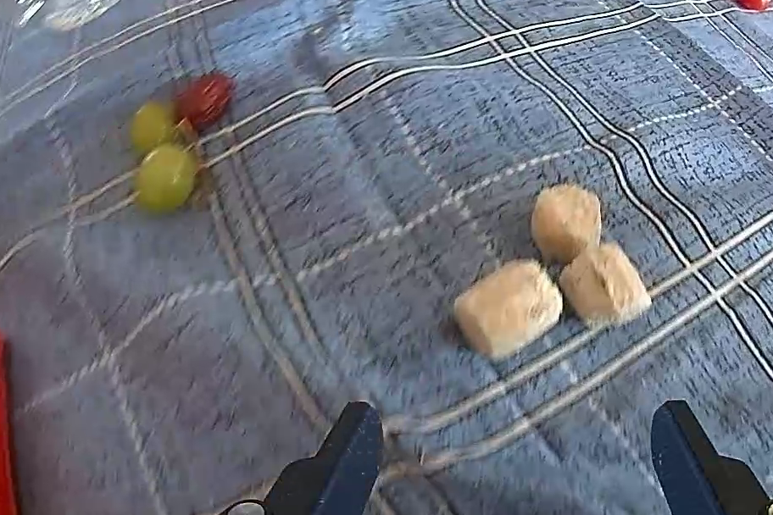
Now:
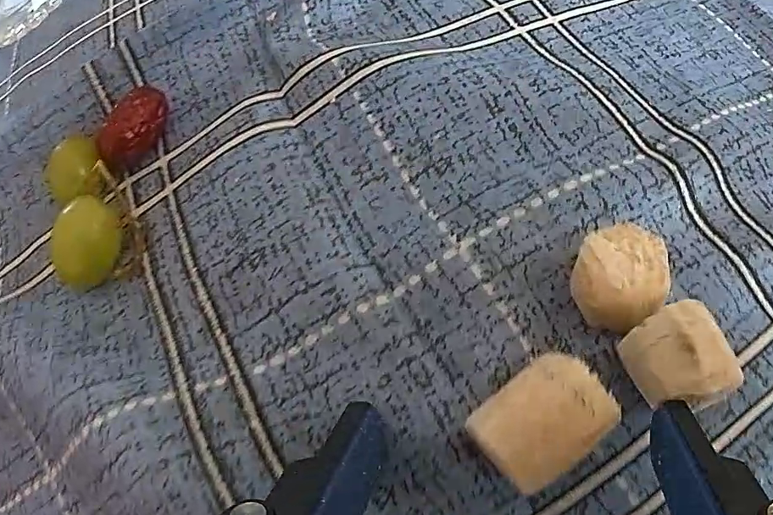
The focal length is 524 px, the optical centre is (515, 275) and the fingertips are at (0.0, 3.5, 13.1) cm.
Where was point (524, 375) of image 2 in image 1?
[495, 273]
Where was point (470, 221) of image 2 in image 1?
[462, 181]
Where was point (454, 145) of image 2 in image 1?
[453, 132]
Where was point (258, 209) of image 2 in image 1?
[307, 166]
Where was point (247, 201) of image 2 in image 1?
[299, 160]
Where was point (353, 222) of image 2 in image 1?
[378, 179]
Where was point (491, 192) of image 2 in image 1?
[478, 164]
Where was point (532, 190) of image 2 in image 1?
[507, 163]
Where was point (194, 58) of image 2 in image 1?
[255, 55]
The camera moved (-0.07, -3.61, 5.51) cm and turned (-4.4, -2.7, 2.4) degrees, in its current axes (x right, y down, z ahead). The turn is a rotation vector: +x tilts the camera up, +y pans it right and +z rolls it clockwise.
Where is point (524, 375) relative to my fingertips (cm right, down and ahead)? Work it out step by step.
Match in image 1: (495, 273)
Lens distortion: small
With the camera's turn undone = (495, 273) rotated by (4.4, 2.7, -2.4) degrees = (519, 233)
Parallax in y = 233 - 375 = -142 px
Pixels from centre = 233 - 275 = -42 px
Depth = (focal length · move down - pixels from centre · move ahead) / parallax = (524 · (-3.61) - (-42) · 5.51) / (-142) = (-1891.64 - (-231.42)) / (-142) = -1660.22 / (-142) = 11.7 cm
Right of the camera = (x - centre x) · depth / focal length = (524 - 515) · 11.7 / 524 = 0.2 cm
Down from the camera = (y - centre y) · depth / focal length = (375 - 275) · 11.7 / 524 = 2.2 cm
From the fingertips = (right, down, depth) - fingertips = (0.2, 2.2, 11.7) - (0.0, 3.5, 13.1) = (0.2, -1.3, -1.4) cm
If I closed now, would that point be between the fingertips? maybe
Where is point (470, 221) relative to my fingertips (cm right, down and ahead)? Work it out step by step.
Match in image 1: (462, 181)
Lens distortion: small
With the camera's turn undone = (462, 181) rotated by (4.4, 2.7, -2.4) degrees = (481, 141)
Parallax in y = 141 - 221 = -80 px
Pixels from centre = 141 - 275 = -134 px
Depth = (focal length · move down - pixels from centre · move ahead) / parallax = (524 · (-3.61) - (-134) · 5.51) / (-80) = (-1891.64 - (-738.34)) / (-80) = -1153.3 / (-80) = 14.4 cm
Right of the camera = (x - centre x) · depth / focal length = (470 - 515) · 14.4 / 524 = -1.2 cm
Down from the camera = (y - centre y) · depth / focal length = (221 - 275) · 14.4 / 524 = -1.5 cm
From the fingertips = (right, down, depth) - fingertips = (-1.2, -1.5, 14.4) - (0.0, 3.5, 13.1) = (-1.2, -5.0, 1.3) cm
If I closed now, would that point be between the fingertips? no
